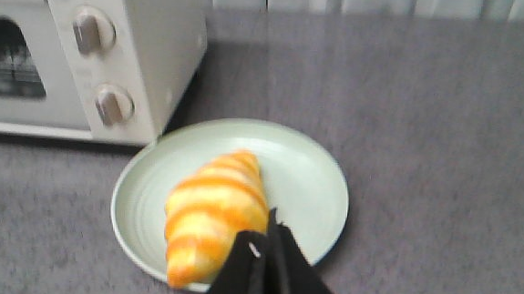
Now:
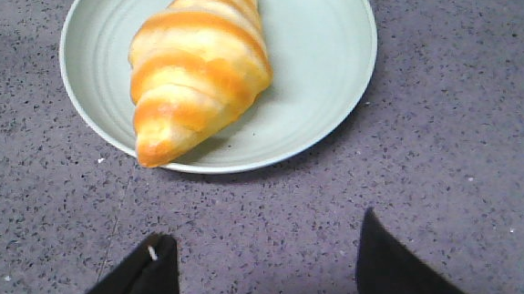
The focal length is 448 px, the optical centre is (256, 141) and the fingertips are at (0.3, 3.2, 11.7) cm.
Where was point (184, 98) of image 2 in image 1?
[206, 234]
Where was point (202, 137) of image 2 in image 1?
[217, 263]
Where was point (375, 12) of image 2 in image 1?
[347, 179]
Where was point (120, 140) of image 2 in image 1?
[153, 267]
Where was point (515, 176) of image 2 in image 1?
out of view
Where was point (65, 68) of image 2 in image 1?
[114, 216]
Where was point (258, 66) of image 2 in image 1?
[260, 213]
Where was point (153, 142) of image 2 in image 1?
[181, 266]
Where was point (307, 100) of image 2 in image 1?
[298, 240]
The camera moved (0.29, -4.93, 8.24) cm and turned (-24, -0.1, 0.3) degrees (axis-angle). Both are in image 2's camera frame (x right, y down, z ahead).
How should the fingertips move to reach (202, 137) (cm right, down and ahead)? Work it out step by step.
In image 1: (217, 263)
Lens distortion: small
With the camera's turn undone = (217, 263) rotated by (24, 0.1, -0.3) degrees = (219, 72)
Disparity in y = 72 − 137 = -65 px
Pixels from centre = 72 − 141 = -69 px
Depth = (focal length × move down − pixels from centre × move ahead) / disparity = (448 × (-4.93) − (-69) × 8.24) / (-65) = (-2208.64 − (-568.56)) / (-65) = -1640.08 / (-65) = 25.2 cm
Right of the camera = (x − centre x) × depth / focal length = (202 − 256) × 25.2 / 448 = -3.0 cm
Down from the camera = (y − centre y) × depth / focal length = (137 − 141) × 25.2 / 448 = -0.2 cm
From the fingertips = (right, down, depth) − fingertips = (-3.0, -0.2, 25.2) − (0.3, 3.2, 11.7) = (-3.3, -3.4, 13.5) cm
Is that point where the fingertips would close? no
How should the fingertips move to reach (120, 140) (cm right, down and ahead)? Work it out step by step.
In image 1: (153, 267)
Lens distortion: small
With the camera's turn undone = (153, 267) rotated by (24, 0.1, -0.3) degrees = (157, 76)
Disparity in y = 76 − 140 = -64 px
Pixels from centre = 76 − 141 = -65 px
Depth = (focal length × move down − pixels from centre × move ahead) / disparity = (448 × (-4.93) − (-65) × 8.24) / (-64) = (-2208.64 − (-535.6)) / (-64) = -1673.04 / (-64) = 26.1 cm
Right of the camera = (x − centre x) × depth / focal length = (120 − 256) × 26.1 / 448 = -7.9 cm
Down from the camera = (y − centre y) × depth / focal length = (140 − 141) × 26.1 / 448 = -0.1 cm
From the fingertips = (right, down, depth) − fingertips = (-7.9, -0.1, 26.1) − (0.3, 3.2, 11.7) = (-8.2, -3.3, 14.4) cm
Is that point where the fingertips would close? no
